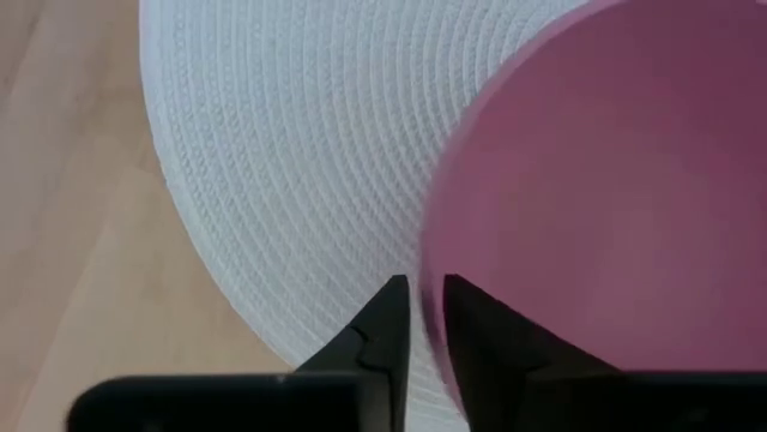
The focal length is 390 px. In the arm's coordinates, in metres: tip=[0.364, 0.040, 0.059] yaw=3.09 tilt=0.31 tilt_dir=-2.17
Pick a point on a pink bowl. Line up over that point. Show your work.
Pink bowl: pixel (597, 205)
Where the gripper would land: (389, 254)
Offset right in the picture ~ 0.067 m
Offset up in the picture ~ 0.021 m
Picture right, in the arm's axes = (cos(yaw), sin(yaw)) = (cos(3.09), sin(3.09)) = (-0.999, 0.052)
Picture up, in the arm's axes = (-sin(yaw), cos(yaw)) = (-0.052, -0.999)
Move = offset right * picture right + offset up * picture up = 0.067 * (-0.999, 0.052) + 0.021 * (-0.052, -0.999) = (-0.068, -0.017) m
New position = tip + move = (0.364, 0.040) + (-0.068, -0.017) = (0.296, 0.023) m
Length of the move = sqrt((-0.068)**2 + (-0.017)**2) = 0.070 m
Already lined up (within 0.02 m)? 0.070 >= 0.02, so no
